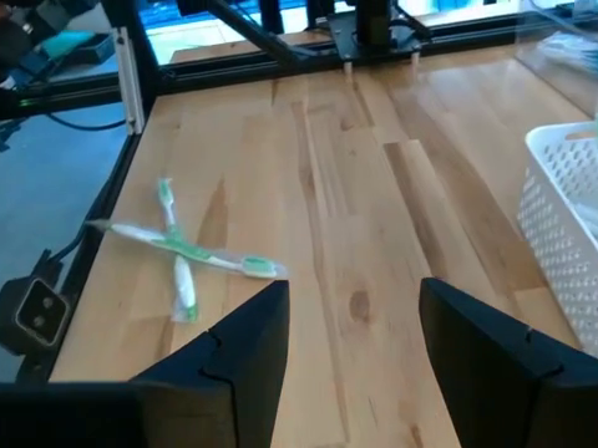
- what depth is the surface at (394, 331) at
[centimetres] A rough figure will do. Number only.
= 30
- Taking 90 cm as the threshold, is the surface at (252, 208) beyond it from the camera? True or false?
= False
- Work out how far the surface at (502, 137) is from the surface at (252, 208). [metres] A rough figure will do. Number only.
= 0.30
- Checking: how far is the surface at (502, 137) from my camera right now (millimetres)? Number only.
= 456
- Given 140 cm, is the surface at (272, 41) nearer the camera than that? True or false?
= True
